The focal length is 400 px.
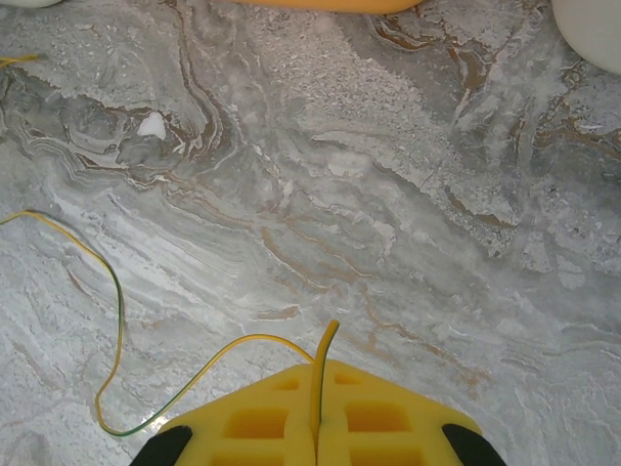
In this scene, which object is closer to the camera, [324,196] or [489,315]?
[489,315]

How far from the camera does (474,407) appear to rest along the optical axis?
0.192 meters

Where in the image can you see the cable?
(120, 327)

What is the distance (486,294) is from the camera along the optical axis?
0.653 feet

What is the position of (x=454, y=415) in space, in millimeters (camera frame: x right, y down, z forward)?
(24, 30, 66)

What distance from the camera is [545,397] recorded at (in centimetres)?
18.6

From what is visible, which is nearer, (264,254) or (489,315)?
(489,315)

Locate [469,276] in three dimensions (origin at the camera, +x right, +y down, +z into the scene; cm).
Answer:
(8.1, 2.2, 20.2)

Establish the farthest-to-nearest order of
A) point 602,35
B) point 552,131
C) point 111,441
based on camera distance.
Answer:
1. point 111,441
2. point 552,131
3. point 602,35

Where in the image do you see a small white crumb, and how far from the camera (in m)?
[151,125], 0.261 m

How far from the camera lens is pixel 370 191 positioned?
22.1 cm

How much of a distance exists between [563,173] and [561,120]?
29 millimetres

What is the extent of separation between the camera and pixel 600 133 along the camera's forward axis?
19.9 centimetres

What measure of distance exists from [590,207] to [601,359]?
72mm

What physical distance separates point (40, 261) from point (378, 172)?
0.745 feet

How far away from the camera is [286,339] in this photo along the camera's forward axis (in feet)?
0.716

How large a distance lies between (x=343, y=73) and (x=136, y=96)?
0.140 m

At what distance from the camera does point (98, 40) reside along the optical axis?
283 millimetres

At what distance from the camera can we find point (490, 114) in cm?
21.2
